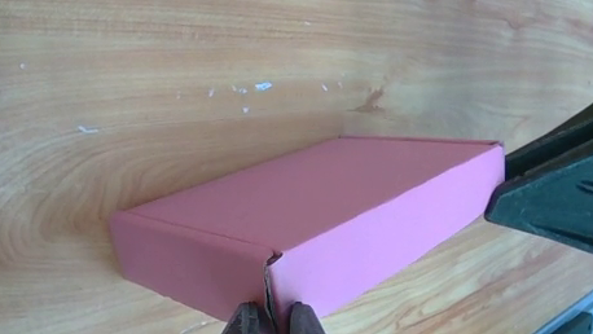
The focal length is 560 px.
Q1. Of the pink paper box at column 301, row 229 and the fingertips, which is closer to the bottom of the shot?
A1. the fingertips

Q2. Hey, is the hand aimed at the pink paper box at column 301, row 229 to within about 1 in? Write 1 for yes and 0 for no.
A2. 1

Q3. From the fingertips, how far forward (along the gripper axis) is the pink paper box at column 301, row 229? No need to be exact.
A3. 2 cm

